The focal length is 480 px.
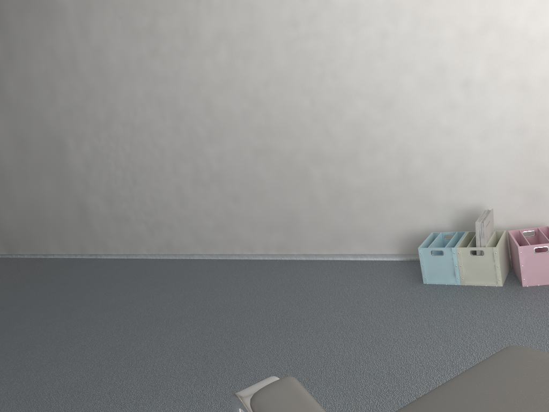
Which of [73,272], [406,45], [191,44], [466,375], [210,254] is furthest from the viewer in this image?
[73,272]

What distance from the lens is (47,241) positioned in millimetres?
5077

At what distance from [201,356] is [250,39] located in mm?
1926

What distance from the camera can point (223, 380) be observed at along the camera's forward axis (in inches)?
76.0

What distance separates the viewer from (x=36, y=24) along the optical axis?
4143 mm

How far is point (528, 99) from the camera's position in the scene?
2.24m

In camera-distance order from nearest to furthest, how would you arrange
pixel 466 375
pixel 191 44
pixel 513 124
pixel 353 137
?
pixel 466 375, pixel 513 124, pixel 353 137, pixel 191 44

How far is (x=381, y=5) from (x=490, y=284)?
1511 millimetres

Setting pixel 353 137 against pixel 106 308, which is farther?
pixel 106 308

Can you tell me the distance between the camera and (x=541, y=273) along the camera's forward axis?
6.99ft

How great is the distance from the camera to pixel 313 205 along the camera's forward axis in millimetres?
3076

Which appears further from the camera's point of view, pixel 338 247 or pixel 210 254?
pixel 210 254

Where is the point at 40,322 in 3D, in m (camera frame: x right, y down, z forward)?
(-1.53, 0.76, 3.10)

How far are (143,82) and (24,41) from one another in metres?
1.55

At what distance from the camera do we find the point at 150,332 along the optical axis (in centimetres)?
256

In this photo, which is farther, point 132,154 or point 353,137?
point 132,154

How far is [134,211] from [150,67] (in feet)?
4.13

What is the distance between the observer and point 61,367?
93.6 inches

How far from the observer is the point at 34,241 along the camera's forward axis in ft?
17.2

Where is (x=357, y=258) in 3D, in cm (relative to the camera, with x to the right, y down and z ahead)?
(52, 33, 297)

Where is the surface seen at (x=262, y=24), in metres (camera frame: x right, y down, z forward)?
(-0.07, -1.11, 2.91)

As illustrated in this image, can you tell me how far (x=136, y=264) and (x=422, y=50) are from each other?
281 cm

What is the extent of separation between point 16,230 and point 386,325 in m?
4.77
